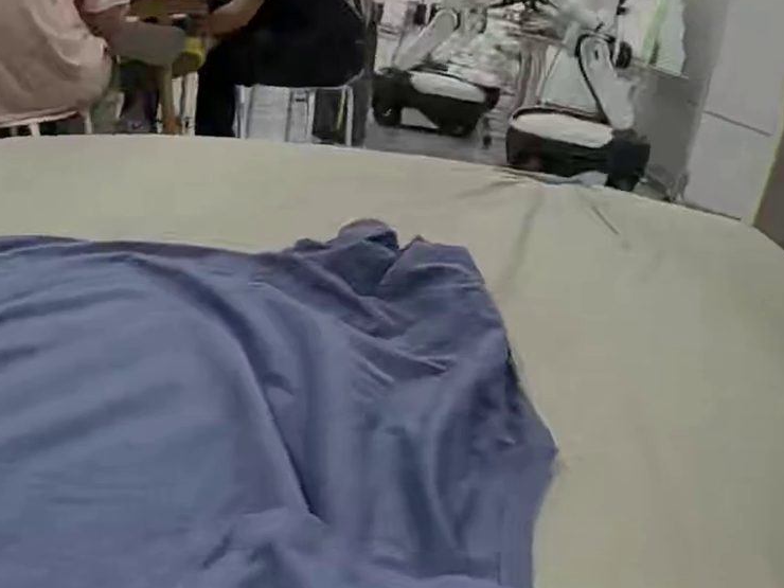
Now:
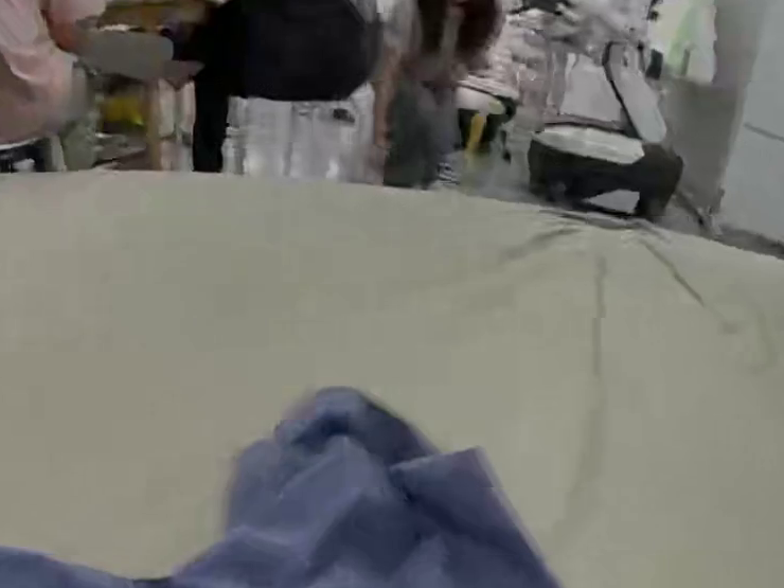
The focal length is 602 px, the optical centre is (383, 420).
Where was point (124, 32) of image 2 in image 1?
[140, 23]
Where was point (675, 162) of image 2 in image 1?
[642, 146]
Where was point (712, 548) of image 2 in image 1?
[610, 342]
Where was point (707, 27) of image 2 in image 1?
[676, 21]
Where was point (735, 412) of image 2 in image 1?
[637, 288]
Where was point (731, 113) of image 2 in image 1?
[696, 102]
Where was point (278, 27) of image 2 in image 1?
[280, 22]
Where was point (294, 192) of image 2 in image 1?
[320, 155]
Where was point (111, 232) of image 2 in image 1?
[191, 176]
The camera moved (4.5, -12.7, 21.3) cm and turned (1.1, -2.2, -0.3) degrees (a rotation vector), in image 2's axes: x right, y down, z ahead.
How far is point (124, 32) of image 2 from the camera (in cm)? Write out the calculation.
Match in image 1: (140, 23)
Lens distortion: too large to triangulate
Estimated depth: about 129.9 cm
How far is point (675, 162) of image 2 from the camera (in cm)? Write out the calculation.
Match in image 1: (642, 146)
Lens distortion: too large to triangulate
Estimated depth: about 235.9 cm
